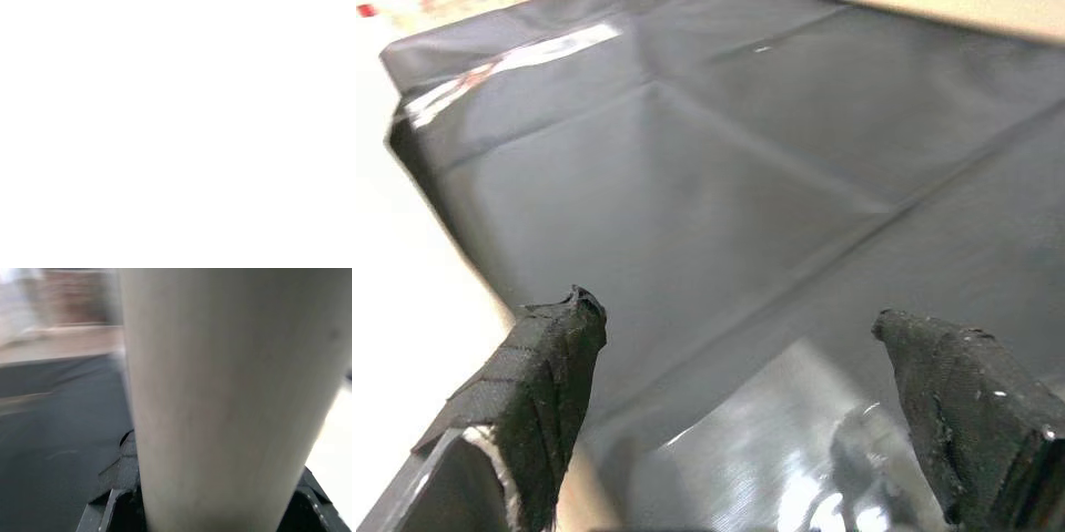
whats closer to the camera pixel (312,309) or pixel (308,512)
pixel (312,309)
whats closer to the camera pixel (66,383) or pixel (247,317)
pixel (247,317)
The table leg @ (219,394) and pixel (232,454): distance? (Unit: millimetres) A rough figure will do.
~15 mm
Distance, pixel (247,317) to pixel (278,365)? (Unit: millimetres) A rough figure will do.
~11 mm
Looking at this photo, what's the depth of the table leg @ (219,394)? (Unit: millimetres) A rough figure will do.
~44 mm
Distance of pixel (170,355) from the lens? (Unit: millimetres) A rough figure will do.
~44 mm
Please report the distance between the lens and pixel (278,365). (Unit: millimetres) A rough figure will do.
~41 mm
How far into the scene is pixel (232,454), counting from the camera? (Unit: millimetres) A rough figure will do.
~50 mm
